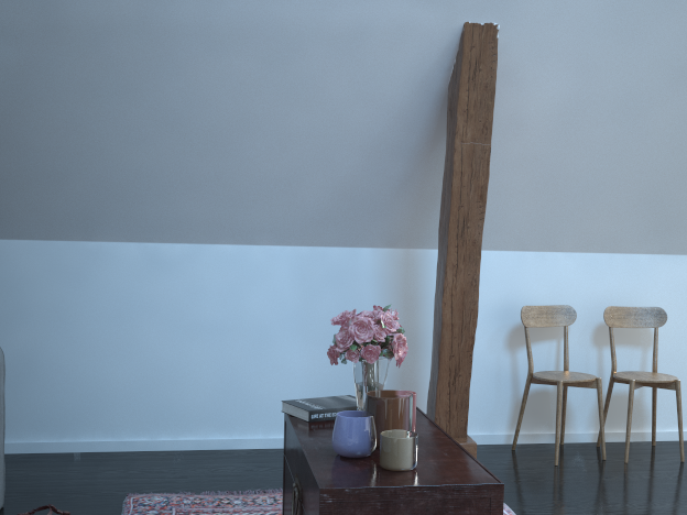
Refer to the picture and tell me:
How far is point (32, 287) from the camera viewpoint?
4406 mm

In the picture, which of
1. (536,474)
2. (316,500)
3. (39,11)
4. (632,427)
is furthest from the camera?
(632,427)

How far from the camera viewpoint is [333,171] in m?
4.28

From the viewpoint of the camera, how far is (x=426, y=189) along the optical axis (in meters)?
4.40

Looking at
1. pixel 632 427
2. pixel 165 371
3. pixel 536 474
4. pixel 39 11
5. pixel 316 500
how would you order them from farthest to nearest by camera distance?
pixel 632 427 → pixel 165 371 → pixel 536 474 → pixel 39 11 → pixel 316 500

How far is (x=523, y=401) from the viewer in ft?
15.0

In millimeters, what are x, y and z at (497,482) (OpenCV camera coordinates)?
(353, 517, 2216)

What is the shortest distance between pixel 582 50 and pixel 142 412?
8.22 ft

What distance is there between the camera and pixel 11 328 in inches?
173

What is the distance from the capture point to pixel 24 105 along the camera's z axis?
12.9ft

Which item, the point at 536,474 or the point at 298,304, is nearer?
the point at 536,474

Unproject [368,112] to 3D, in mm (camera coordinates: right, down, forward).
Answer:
(105, -604, 4087)

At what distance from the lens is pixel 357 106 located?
406 centimetres

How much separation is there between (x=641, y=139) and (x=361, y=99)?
129cm

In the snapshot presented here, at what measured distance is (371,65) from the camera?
3932 mm

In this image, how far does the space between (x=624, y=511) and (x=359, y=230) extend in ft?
5.65

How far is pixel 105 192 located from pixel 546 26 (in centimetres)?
197

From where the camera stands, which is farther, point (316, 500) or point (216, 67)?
point (216, 67)

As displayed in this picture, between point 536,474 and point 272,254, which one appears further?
point 272,254

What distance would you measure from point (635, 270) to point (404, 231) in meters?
1.22

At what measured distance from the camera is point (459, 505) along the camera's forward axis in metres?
2.19

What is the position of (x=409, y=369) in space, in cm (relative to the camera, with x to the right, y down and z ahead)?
(32, 54, 467)

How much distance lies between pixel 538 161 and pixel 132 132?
5.77 ft
